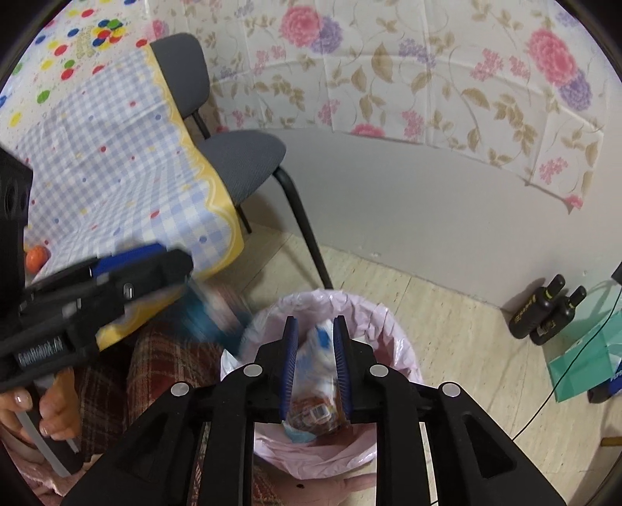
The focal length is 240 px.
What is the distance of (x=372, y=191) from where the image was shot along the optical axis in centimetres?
56.7

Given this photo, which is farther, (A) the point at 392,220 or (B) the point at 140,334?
(A) the point at 392,220

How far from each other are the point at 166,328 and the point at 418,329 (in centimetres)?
59.2

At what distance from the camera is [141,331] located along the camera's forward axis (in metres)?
0.288

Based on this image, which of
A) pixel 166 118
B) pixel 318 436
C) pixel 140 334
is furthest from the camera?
pixel 166 118

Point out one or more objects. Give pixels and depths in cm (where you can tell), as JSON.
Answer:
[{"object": "plaid rug", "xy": [163, 370], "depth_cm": 25.4}, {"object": "blurred teal wrapper", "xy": [212, 315]}]

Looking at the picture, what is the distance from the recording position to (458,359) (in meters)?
0.514

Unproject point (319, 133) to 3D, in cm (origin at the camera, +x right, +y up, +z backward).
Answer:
(1.5, 32.0, -51.8)

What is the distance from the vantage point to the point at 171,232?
245 millimetres

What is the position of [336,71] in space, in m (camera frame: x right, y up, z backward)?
(0.047, 0.401, -0.374)

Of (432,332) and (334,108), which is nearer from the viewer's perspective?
(334,108)

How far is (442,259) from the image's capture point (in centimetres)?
58.5

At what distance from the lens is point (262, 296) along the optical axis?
740 mm

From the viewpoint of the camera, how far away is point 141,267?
91 millimetres

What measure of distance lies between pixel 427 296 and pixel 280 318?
1.567 ft

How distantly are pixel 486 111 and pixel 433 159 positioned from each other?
163 millimetres

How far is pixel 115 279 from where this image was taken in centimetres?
7.9

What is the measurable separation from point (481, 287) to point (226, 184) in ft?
2.220
